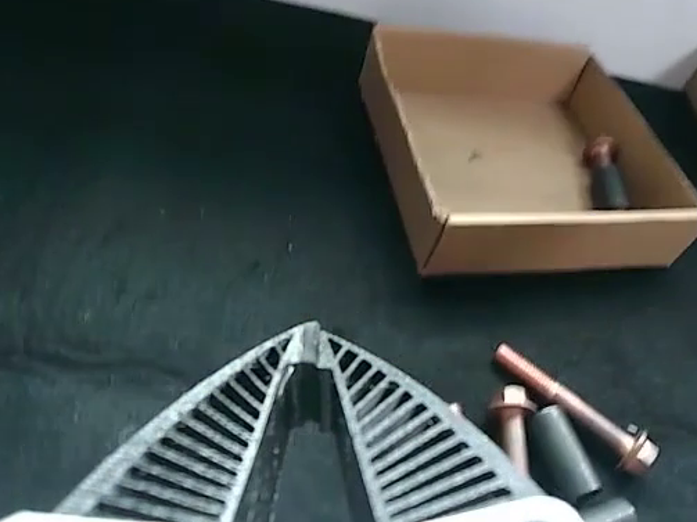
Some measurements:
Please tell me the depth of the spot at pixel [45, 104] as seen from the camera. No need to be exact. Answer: 31 cm
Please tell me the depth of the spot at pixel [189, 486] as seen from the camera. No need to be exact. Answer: 9 cm
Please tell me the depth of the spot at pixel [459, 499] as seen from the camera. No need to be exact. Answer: 9 cm
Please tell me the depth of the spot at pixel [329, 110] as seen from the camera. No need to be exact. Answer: 36 cm
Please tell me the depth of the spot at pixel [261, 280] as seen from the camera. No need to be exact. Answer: 27 cm
